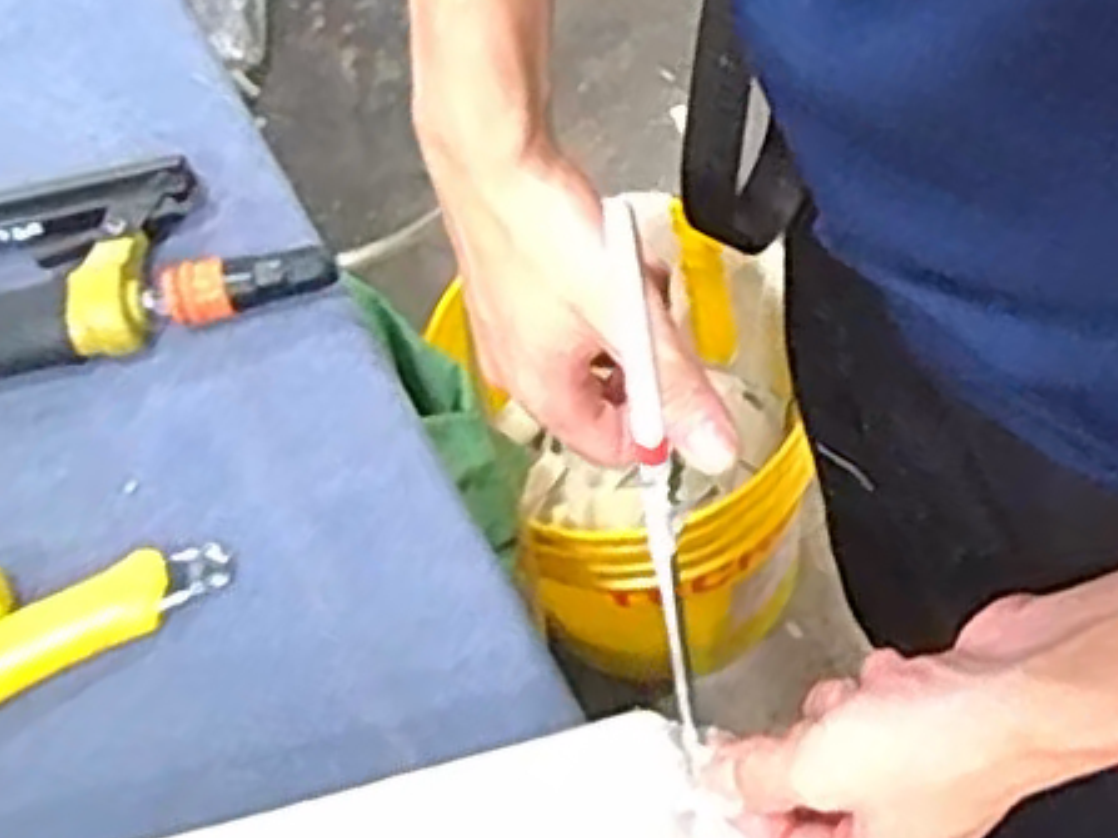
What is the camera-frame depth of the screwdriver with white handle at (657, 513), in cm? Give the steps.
Opposite edges: (621, 195), (685, 759)
Real span across the line of sight ≈ 20.3 cm
Span in the image = √((685 − 621)² + (759 − 195)²) = 568 px
Focal length ≈ 1410 px
Depth = focal length × real span ÷ span in the image = 1410 × 20.3 ÷ 568 = 50.4 cm
